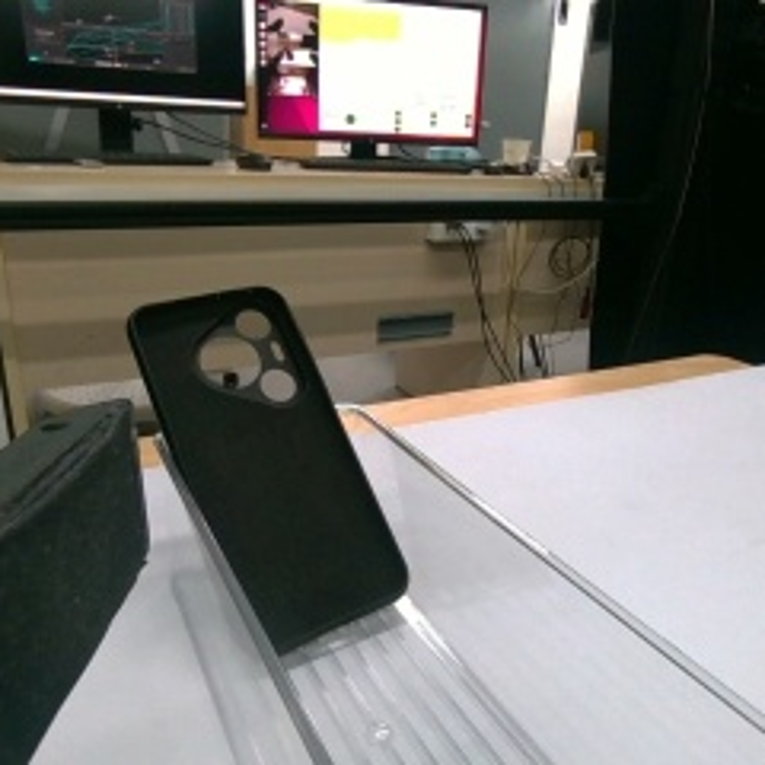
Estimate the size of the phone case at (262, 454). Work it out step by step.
True size ≈ 16.5 cm
Edges: (192, 298), (339, 624)
Size in the image = √((339 - 192)² + (624 - 298)²) = 358 px
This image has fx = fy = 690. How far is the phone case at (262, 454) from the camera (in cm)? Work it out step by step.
Distance from the camera = focal length × true size / size in the image = 690 × 16.5 / 358 = 31.8 cm
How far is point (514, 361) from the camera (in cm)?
186.7
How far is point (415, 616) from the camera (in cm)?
30.6
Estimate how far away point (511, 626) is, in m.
0.246
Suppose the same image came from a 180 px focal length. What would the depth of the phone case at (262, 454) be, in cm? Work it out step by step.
Distance from the camera = focal length × true size / size in the image = 180 × 16.5 / 358 = 8.3 cm
